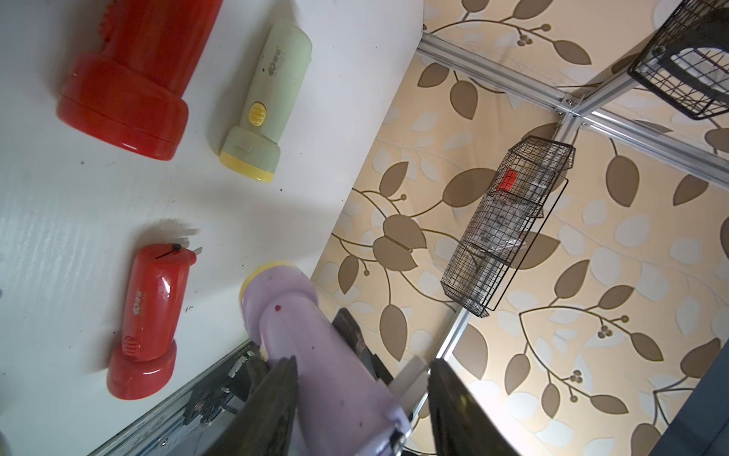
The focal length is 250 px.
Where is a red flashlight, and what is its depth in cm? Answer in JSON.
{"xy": [142, 358], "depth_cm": 20.6}
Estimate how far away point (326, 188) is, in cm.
49.3
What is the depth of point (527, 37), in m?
0.523
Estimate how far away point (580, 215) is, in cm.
63.7
